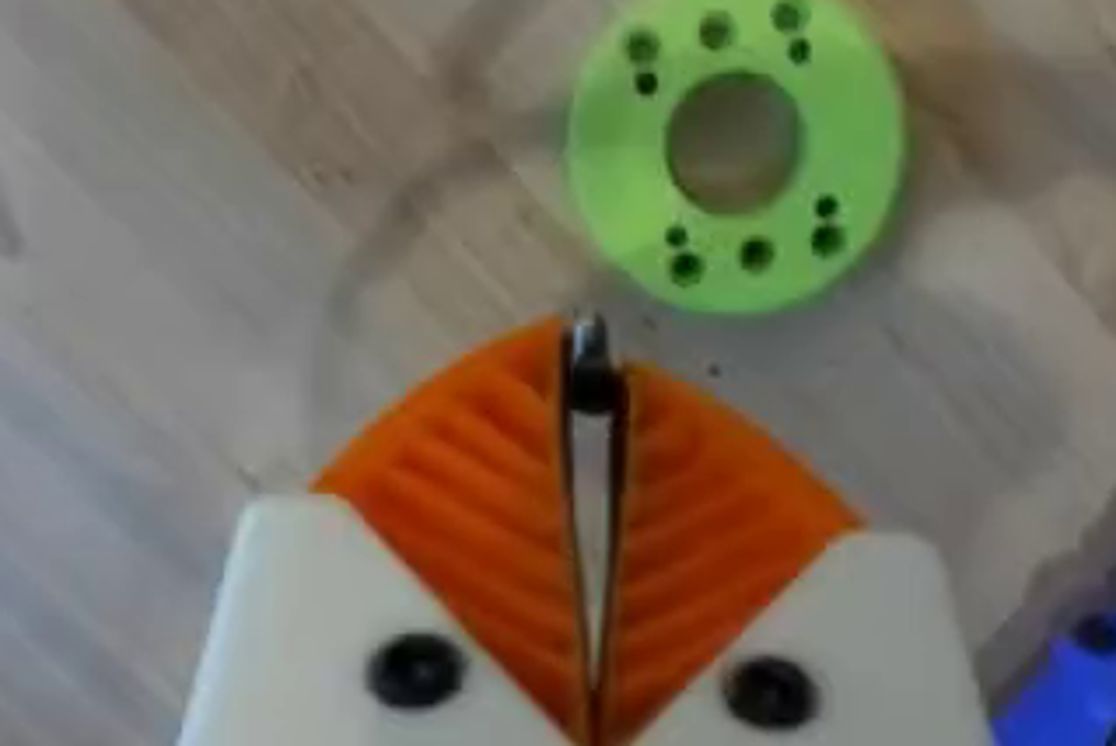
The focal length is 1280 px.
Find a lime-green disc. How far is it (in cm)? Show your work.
Location: (736, 22)
Opposite edges: (571, 140), (904, 140)
Apparent span = 904 - 571 = 333 px
Physical span ≈ 8.7 cm
Depth = focal length × physical span / apparent span = 1280 × 8.7 / 333 = 33.4 cm
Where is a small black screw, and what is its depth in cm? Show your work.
Location: (418, 670)
Opposite edges: (369, 672), (463, 672)
Apparent span = 463 - 369 = 94 px
Physical span ≈ 1.0 cm
Depth = focal length × physical span / apparent span = 1280 × 1.0 / 94 = 13.6 cm
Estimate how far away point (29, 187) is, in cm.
36.4
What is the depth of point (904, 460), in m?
0.374
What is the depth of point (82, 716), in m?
0.397
